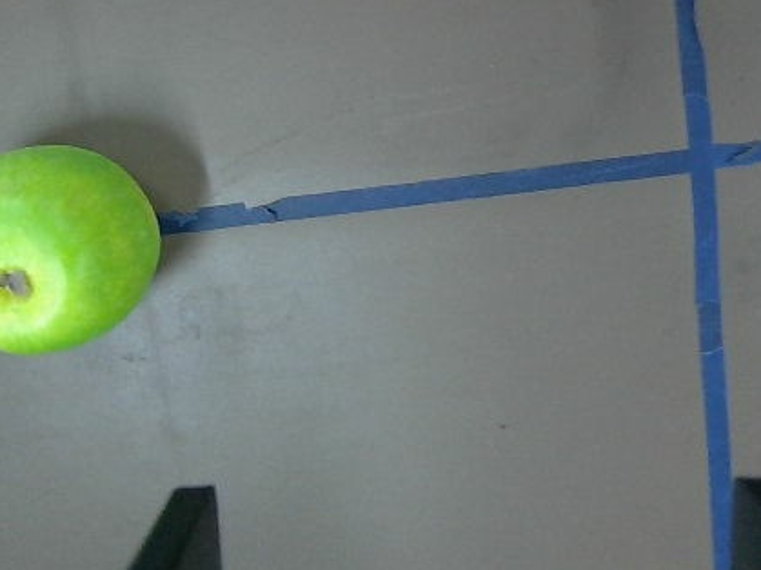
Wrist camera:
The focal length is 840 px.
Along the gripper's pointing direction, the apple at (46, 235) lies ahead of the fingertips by 0.137 m.
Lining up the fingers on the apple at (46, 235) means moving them 0.139 m left and 0.032 m up.
